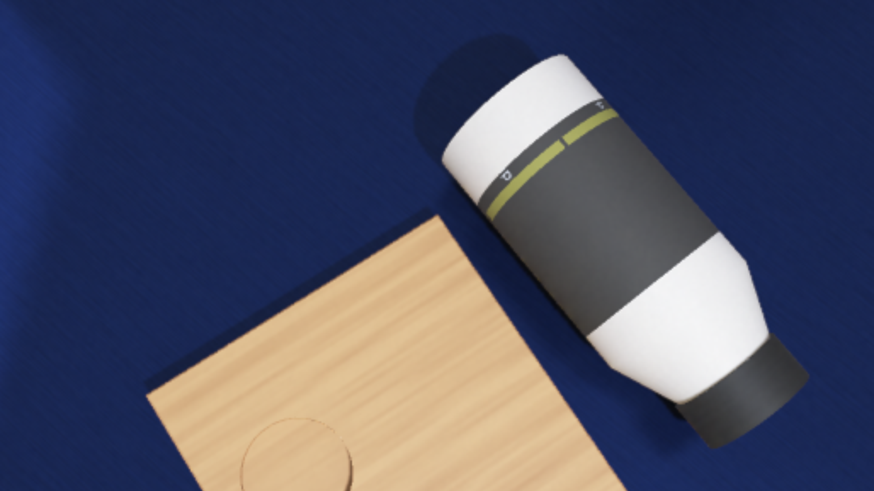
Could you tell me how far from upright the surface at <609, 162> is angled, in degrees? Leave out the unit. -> 78
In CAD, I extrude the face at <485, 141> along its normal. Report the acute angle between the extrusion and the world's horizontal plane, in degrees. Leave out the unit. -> 46
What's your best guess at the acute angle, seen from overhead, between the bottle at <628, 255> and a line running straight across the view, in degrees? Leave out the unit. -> 52
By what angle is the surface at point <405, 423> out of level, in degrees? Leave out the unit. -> 0
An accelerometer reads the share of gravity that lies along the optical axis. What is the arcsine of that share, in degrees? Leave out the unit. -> 75
